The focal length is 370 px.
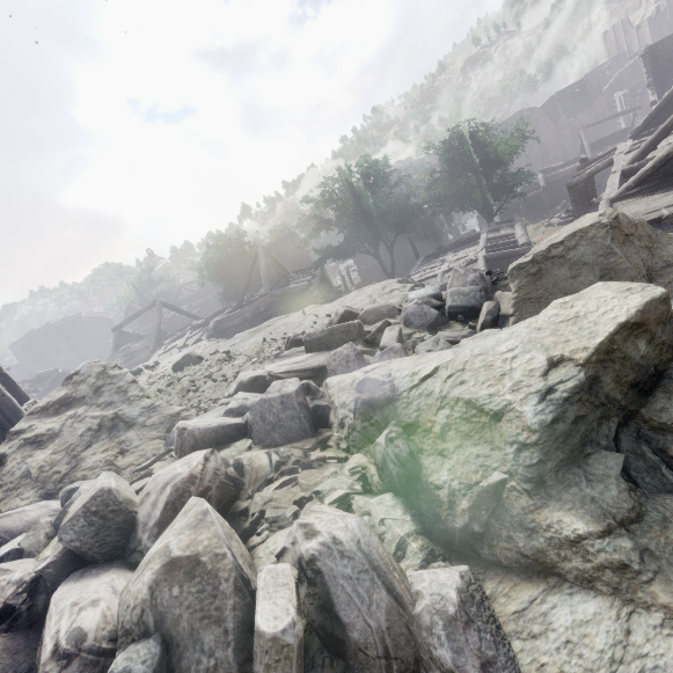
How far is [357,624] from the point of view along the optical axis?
4.51 feet

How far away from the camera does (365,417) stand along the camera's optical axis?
8.00 ft

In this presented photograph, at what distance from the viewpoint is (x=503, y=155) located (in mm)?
29630

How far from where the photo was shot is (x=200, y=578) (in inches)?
54.8

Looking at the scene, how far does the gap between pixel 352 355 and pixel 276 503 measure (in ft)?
5.40

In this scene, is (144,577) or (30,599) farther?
(30,599)

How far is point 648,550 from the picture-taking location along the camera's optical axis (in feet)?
4.13

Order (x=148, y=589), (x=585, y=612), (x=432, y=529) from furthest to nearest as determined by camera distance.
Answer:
(x=432, y=529) → (x=148, y=589) → (x=585, y=612)

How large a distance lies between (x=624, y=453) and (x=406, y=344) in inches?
91.2

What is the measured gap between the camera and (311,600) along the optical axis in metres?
1.47

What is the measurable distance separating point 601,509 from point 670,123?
19.6 meters

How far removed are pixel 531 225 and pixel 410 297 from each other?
3983 centimetres

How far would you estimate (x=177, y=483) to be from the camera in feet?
6.42

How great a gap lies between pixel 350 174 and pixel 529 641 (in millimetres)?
33662

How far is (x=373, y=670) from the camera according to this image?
1.33 m

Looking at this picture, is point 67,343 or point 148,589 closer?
point 148,589

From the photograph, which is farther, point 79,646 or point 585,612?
point 79,646

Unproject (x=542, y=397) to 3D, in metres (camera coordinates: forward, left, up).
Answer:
(1.59, -0.88, -0.26)

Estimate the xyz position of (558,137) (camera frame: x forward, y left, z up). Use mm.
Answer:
(61218, -36613, 32781)

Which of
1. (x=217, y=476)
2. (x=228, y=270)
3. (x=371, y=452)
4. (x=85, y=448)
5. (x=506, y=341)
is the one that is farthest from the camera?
(x=228, y=270)

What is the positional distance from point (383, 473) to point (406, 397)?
46 cm

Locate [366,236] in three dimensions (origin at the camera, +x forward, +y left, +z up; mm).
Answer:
(35623, -2900, 9562)

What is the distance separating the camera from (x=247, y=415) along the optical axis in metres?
2.95
